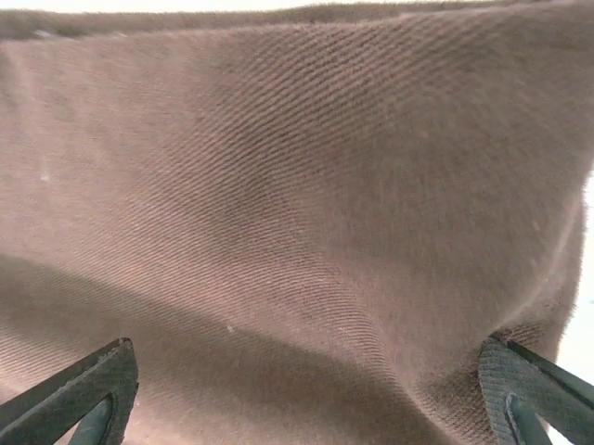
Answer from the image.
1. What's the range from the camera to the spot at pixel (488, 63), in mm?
~77 millimetres.
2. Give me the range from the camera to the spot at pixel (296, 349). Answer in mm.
~123 millimetres.
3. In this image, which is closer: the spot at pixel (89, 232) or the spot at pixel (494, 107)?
The spot at pixel (494, 107).
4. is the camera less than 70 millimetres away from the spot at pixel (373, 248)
Nope.
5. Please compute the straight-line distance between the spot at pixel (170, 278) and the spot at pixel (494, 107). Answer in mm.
~109 millimetres.
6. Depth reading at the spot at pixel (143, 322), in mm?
~135 millimetres.
